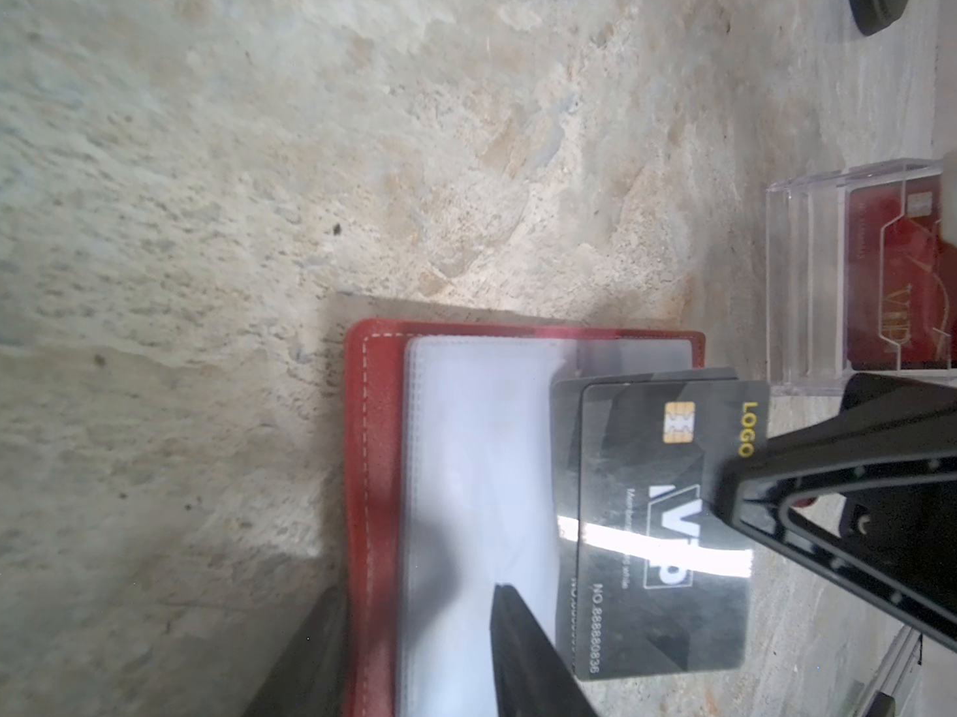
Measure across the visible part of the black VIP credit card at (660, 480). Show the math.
Physical size ≈ 8.8 cm
Opposite edges: (659, 373), (664, 674)
Size in pixels = √((664 - 659)² + (674 - 373)²) = 301 px
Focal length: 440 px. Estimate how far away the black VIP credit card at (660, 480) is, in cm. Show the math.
Distance from the camera = focal length × physical size / size in pixels = 440 × 8.8 / 301 = 12.9 cm
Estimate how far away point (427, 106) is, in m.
0.103
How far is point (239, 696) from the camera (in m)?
0.082
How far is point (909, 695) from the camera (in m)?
0.482
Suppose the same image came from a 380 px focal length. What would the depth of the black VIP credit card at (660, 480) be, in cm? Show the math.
Distance from the camera = focal length × physical size / size in pixels = 380 × 8.8 / 301 = 11.1 cm
